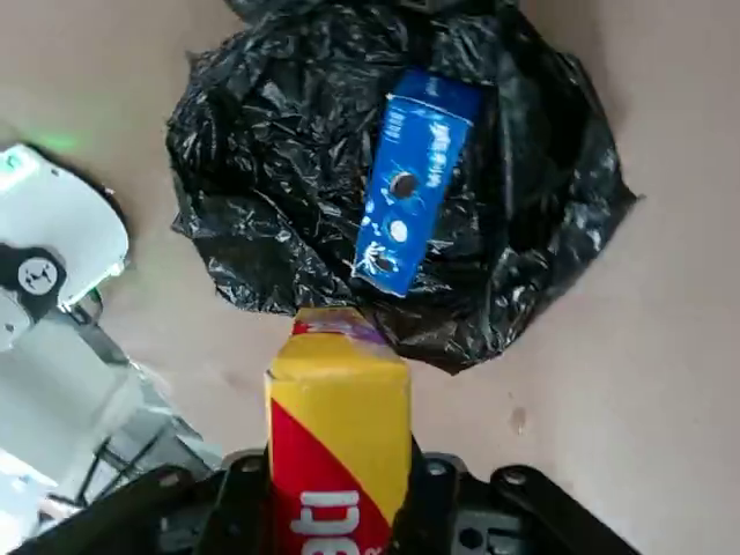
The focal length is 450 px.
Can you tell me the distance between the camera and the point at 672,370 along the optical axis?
1.489 feet

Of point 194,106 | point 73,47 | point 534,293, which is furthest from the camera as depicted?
point 73,47

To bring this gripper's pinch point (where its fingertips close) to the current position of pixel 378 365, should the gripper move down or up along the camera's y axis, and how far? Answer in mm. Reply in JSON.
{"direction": "up", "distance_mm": 32}

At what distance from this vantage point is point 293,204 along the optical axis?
0.43 m

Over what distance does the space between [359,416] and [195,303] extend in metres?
0.59

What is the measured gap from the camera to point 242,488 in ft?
0.33

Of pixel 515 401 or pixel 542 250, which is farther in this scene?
pixel 515 401

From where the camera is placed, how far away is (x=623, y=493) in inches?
25.88

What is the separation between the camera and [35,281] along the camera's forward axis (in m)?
0.46

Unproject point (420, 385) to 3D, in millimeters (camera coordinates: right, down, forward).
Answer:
(66, 139, 614)

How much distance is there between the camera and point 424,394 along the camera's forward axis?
24.71 inches

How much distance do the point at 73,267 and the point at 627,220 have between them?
0.56 metres

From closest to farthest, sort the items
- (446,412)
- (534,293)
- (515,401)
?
(534,293)
(515,401)
(446,412)

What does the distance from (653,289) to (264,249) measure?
35.9 cm

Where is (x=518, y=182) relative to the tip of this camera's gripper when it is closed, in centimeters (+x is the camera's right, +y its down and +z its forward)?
(9.2, -10.9, 10.0)

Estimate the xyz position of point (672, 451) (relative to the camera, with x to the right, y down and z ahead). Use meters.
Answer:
(0.371, 0.207, 0.549)

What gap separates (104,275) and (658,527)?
35.50 inches

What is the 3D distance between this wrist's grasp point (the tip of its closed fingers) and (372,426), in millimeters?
60

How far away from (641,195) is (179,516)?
361 mm

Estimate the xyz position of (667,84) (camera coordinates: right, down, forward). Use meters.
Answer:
(0.186, -0.126, 0.280)

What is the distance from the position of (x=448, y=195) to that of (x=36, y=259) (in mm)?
419

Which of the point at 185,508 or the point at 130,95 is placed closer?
the point at 185,508

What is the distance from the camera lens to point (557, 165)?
25.3cm

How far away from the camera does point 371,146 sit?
36.7 cm

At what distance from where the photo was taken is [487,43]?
0.831 ft

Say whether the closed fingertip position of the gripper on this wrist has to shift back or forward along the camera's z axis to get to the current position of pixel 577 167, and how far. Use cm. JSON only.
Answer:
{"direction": "forward", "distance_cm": 10.3}

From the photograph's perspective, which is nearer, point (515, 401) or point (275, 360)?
point (275, 360)
